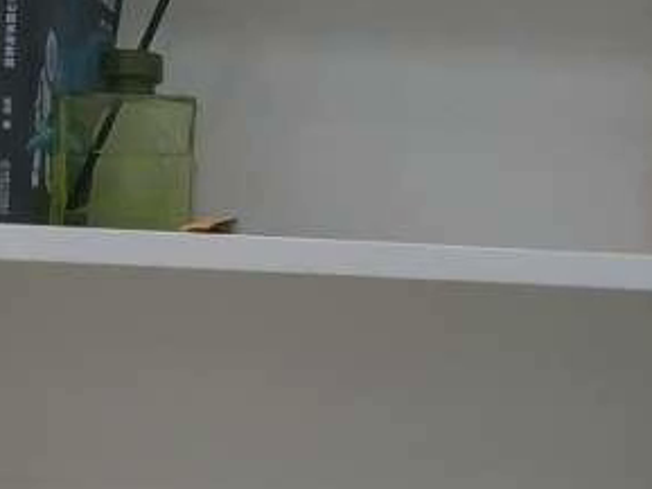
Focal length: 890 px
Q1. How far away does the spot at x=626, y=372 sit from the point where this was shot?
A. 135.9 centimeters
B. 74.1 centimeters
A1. B. 74.1 centimeters

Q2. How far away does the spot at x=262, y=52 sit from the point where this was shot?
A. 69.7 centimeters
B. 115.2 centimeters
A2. A. 69.7 centimeters

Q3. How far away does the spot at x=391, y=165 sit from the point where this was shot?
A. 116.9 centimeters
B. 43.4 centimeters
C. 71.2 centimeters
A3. C. 71.2 centimeters

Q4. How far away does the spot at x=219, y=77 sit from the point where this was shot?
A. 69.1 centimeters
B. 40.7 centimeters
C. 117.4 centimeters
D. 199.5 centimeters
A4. A. 69.1 centimeters

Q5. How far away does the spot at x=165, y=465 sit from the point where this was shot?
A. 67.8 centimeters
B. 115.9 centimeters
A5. A. 67.8 centimeters

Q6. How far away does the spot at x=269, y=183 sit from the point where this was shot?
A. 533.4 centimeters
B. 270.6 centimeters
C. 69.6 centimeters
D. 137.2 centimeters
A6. C. 69.6 centimeters

